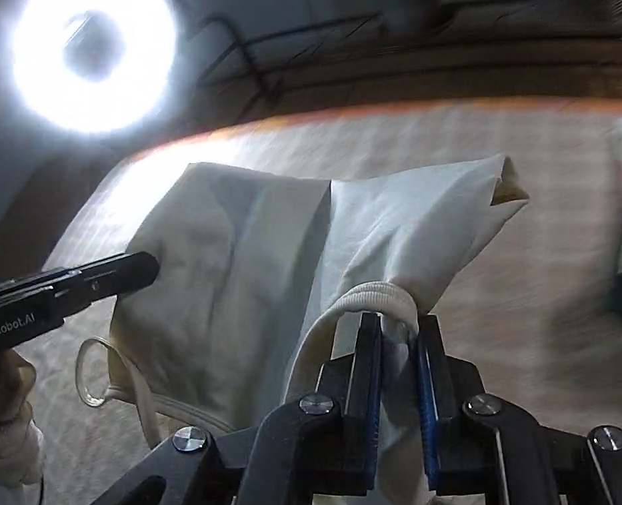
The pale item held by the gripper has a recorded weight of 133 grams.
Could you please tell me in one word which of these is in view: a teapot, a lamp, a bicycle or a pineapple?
Lamp.

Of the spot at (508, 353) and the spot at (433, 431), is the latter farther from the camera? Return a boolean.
False

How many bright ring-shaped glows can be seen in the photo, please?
There is one bright ring-shaped glow.

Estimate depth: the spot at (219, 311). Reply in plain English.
The spot at (219, 311) is at a depth of 20.2 centimetres.

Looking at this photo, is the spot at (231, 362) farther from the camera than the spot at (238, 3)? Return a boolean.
False

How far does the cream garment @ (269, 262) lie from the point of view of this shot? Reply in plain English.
The estimated depth of the cream garment @ (269, 262) from the camera is 20.2 centimetres.

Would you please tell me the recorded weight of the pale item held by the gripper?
Its recorded weight is 133 grams.

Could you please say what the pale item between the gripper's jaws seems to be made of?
It seems to be made of fabric.

